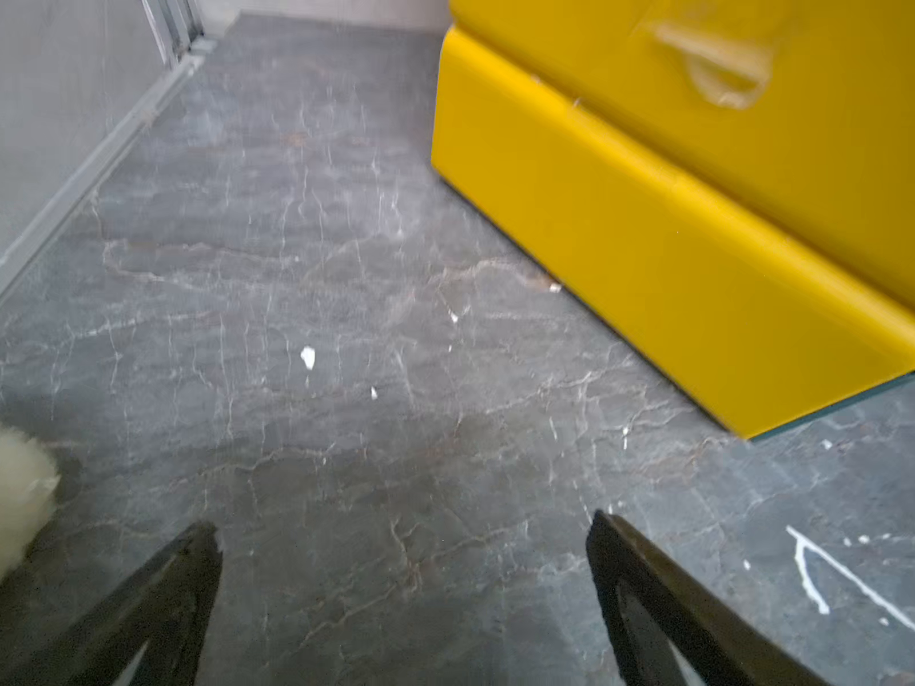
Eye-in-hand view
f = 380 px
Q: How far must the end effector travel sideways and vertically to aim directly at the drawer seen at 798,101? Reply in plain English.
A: About 10.3 cm right and 9.2 cm up.
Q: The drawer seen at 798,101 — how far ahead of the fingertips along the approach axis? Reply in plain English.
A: Roughly 5.2 cm ahead of the tips.
